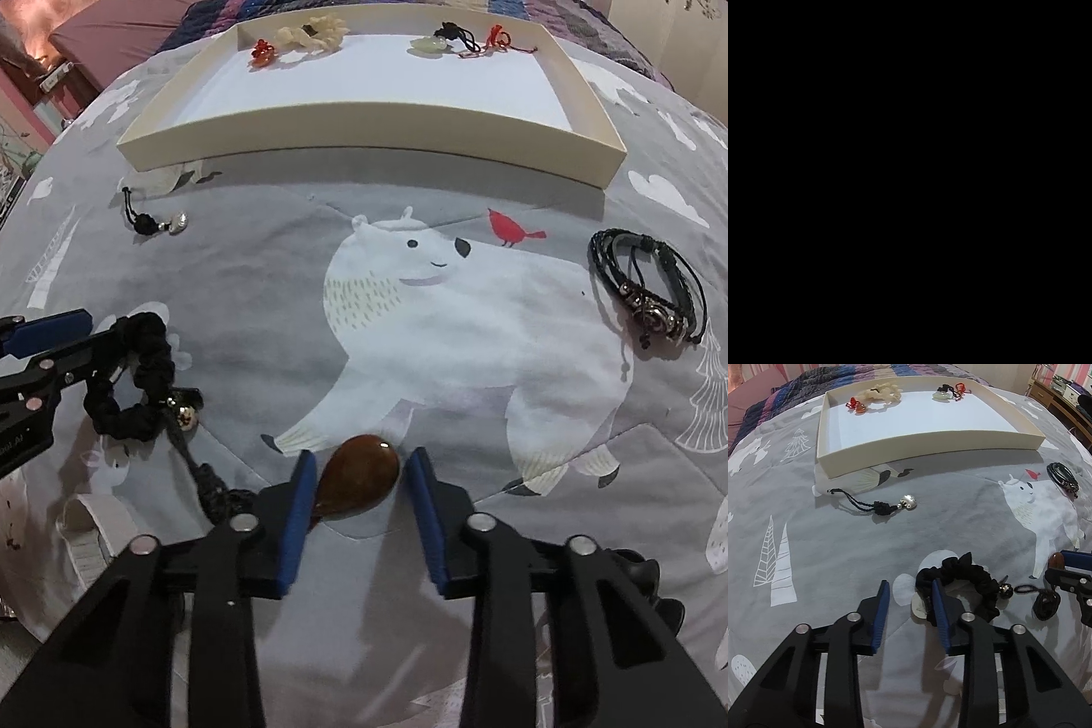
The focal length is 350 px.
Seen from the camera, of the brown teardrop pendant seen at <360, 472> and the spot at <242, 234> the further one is the spot at <242, 234>.
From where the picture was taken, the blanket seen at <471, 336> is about 13.5cm away.
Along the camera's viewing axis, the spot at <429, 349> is 13.5cm out.
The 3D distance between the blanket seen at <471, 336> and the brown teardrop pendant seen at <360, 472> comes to 6.9cm.
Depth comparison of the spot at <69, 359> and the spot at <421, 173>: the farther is the spot at <421, 173>.
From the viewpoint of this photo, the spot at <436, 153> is 16.5cm away.
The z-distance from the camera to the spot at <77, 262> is 17.7cm.
